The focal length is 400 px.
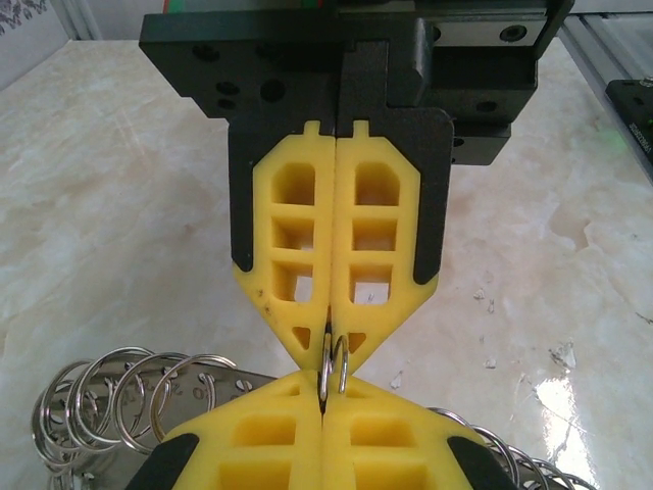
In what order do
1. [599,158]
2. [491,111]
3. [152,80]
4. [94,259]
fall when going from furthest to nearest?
[152,80] > [599,158] > [94,259] > [491,111]

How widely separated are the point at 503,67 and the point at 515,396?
17.2 centimetres

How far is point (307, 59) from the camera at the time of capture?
0.10 metres

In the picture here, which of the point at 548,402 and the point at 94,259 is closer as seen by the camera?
the point at 548,402

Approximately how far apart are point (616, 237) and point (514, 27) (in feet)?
0.82

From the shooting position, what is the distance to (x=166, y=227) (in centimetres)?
31.8

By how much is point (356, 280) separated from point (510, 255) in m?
0.21

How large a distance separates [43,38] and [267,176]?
0.72 m

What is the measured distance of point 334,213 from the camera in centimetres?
9.5

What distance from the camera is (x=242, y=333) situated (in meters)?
0.25

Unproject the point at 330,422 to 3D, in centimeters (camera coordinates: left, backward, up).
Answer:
(-0.2, -6.9, -3.0)

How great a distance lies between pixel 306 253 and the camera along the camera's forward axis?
0.10 meters

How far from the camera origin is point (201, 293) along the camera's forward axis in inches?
10.69

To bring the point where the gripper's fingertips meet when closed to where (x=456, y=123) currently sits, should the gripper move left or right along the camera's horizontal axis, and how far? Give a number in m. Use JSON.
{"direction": "right", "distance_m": 0.043}

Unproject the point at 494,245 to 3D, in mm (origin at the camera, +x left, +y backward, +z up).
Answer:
(-124, -283, 2)

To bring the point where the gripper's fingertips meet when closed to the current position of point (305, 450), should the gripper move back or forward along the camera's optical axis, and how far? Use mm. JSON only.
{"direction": "back", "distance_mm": 33}

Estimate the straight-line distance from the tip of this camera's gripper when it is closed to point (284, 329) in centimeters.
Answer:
1.8

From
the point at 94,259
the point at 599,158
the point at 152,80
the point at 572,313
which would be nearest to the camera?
the point at 572,313

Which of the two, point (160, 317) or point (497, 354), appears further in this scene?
point (160, 317)

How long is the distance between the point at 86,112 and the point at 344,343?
0.48 m

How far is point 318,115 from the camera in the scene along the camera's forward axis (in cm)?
9.4

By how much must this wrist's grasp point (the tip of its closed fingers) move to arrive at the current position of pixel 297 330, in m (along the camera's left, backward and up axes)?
(0.006, -0.008, 0.013)

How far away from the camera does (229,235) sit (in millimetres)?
307

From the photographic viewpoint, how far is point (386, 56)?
89 millimetres

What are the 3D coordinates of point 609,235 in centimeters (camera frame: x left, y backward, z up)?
(-20.6, -28.2, 0.9)

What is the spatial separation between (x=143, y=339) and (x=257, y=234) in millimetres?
189

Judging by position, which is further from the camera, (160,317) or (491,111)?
(160,317)
